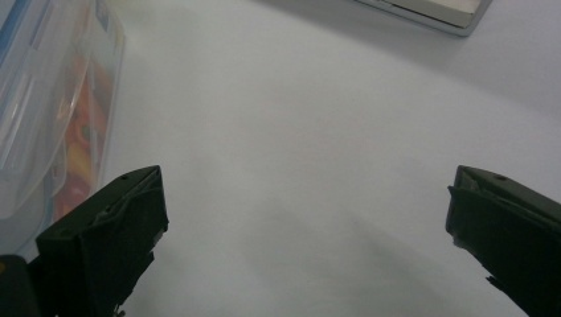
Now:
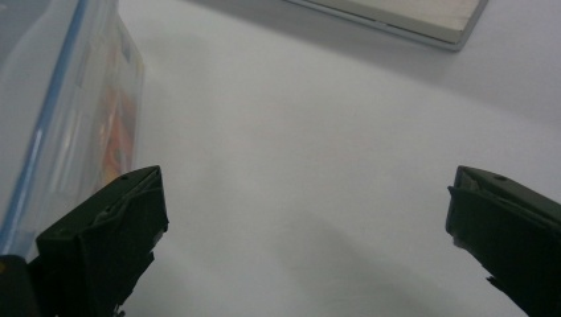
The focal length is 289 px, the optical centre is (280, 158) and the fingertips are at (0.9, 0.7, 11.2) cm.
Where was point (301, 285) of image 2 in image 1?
[286, 284]
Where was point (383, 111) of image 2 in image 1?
[383, 98]
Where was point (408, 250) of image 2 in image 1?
[404, 248]
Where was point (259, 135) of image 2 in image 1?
[249, 118]
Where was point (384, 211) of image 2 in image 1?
[380, 206]
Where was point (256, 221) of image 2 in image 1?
[241, 213]
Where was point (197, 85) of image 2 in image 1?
[184, 60]
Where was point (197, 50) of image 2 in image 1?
[186, 23]
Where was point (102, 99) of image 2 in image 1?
[67, 67]
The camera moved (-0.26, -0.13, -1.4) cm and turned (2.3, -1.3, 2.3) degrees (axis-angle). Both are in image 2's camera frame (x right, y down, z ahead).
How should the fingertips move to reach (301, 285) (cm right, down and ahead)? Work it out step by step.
Same point in image 1: (286, 284)
Lens distortion: small
With the camera's turn undone = (286, 284) rotated by (-2.3, 1.3, -2.3) degrees = (298, 298)
Disparity in y = 298 − 285 = 13 px
Pixels from centre = 298 − 158 = 140 px
Depth = (focal length × move down − pixels from centre × move ahead) / disparity = (289 × (-0.13) − 140 × (-1.4)) / 13 = (-37.57 − (-196)) / 13 = 158.43 / 13 = 12.2 cm
Right of the camera = (x − centre x) × depth / focal length = (301 − 280) × 12.2 / 289 = 0.9 cm
Down from the camera = (y − centre y) × depth / focal length = (285 − 158) × 12.2 / 289 = 5.4 cm
From the fingertips = (right, down, depth) − fingertips = (0.9, 5.4, 12.2) − (0.9, 0.7, 11.2) = (0.0, 4.7, 1.0) cm
If I closed now, would that point be between the fingertips? no
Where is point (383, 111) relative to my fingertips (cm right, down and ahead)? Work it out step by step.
Same point in image 1: (383, 98)
Lens distortion: small
With the camera's turn undone = (383, 98) rotated by (-2.3, 1.3, -2.3) degrees = (387, 105)
Disparity in y = 105 − 111 = -6 px, too small to triangulate
Estimated depth ≈ 18.1 cm
Right of the camera = (x − centre x) × depth / focal length = (383 − 280) × 18.1 / 289 = 6.5 cm
Down from the camera = (y − centre y) × depth / focal length = (111 − 158) × 18.1 / 289 = -2.9 cm
From the fingertips = (right, down, depth) − fingertips = (6.5, -2.9, 18.1) − (0.9, 0.7, 11.2) = (5.6, -3.6, 6.9) cm
If I closed now, would that point be between the fingertips? no
